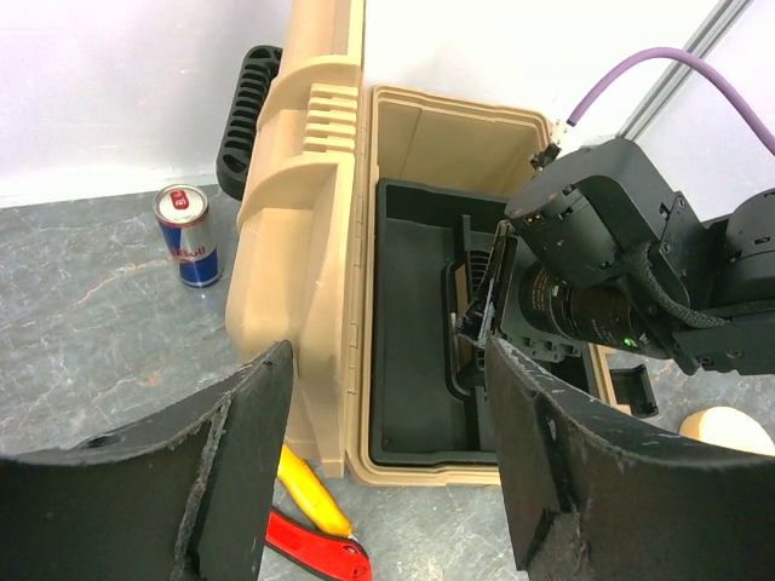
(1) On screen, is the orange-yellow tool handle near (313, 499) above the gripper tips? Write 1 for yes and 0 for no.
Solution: 0.
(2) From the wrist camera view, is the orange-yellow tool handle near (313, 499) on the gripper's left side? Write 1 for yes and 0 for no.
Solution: 1
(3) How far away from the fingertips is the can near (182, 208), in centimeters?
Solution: Approximately 40.2 centimeters.
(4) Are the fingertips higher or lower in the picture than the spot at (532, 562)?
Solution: Higher.
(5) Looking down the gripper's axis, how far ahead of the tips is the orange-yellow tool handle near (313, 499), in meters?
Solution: Approximately 0.066 meters.
